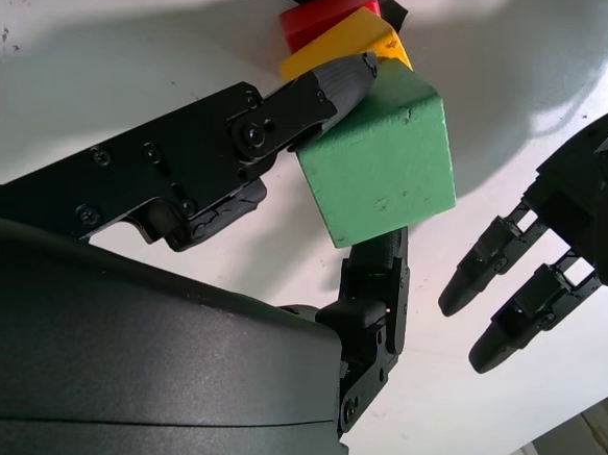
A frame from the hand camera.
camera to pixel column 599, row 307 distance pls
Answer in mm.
Roughly 431 mm.
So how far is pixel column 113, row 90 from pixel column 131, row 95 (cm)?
Roughly 1.0 cm.
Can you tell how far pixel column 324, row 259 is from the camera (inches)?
Roughly 13.3 in.
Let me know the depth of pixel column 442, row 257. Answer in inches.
Roughly 14.1 in.
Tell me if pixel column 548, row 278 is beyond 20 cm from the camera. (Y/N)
Y.
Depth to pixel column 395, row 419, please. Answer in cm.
Roughly 51.1 cm.
